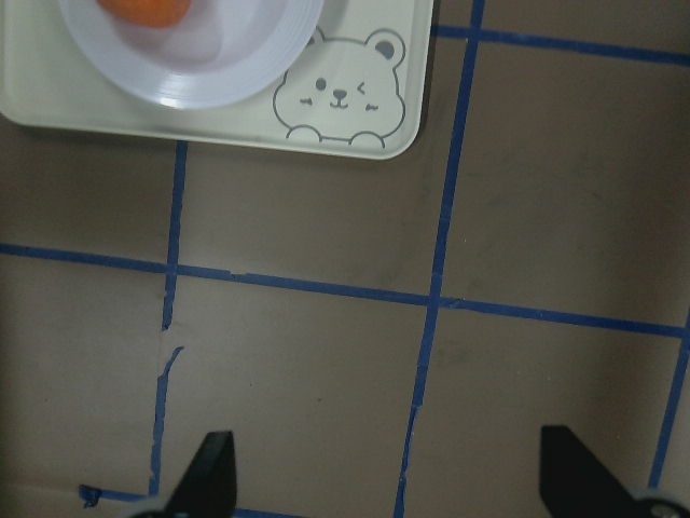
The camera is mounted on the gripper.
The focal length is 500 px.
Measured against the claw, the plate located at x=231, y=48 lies left.
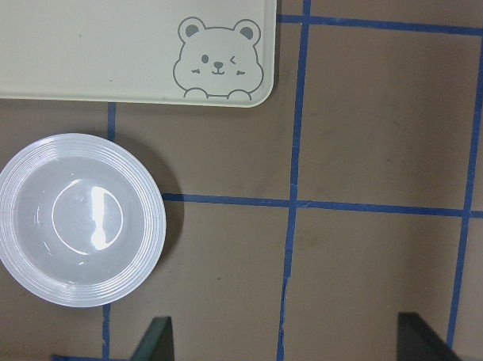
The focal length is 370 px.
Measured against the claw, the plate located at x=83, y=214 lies left.
